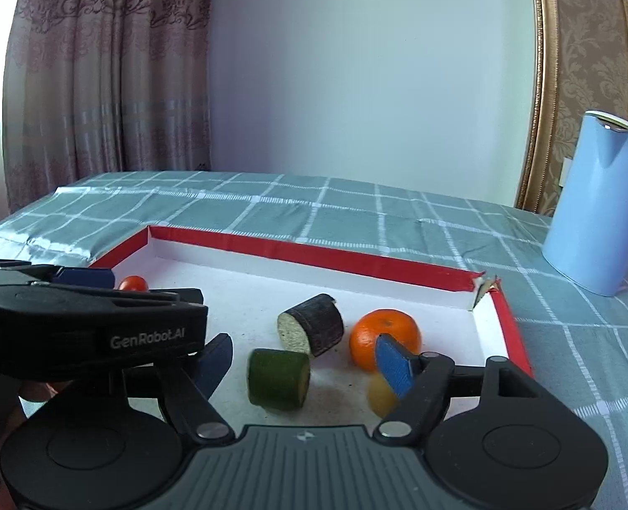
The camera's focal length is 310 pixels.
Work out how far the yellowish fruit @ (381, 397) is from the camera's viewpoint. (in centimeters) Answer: Around 15.5 cm.
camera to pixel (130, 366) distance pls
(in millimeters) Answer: Estimated at 76 mm.
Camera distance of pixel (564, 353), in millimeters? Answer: It's about 192 mm away.
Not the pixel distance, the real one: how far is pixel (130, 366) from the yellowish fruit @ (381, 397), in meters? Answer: 0.129 m
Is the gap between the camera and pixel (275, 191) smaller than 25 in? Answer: yes
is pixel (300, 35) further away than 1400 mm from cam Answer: no
